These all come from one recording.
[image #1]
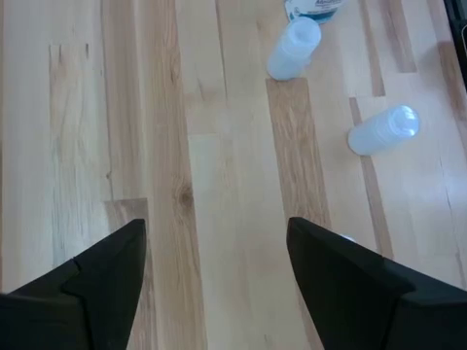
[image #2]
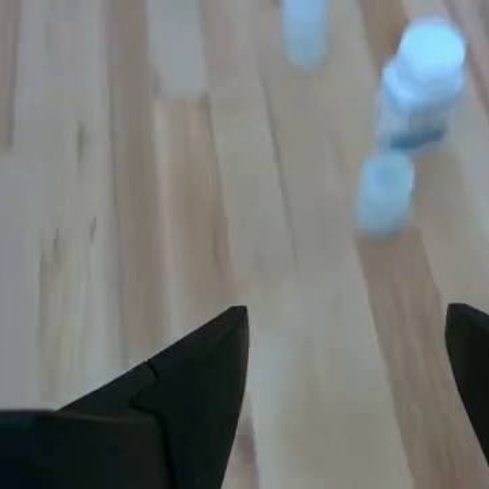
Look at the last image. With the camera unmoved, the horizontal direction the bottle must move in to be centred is left.
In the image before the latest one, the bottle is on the right.
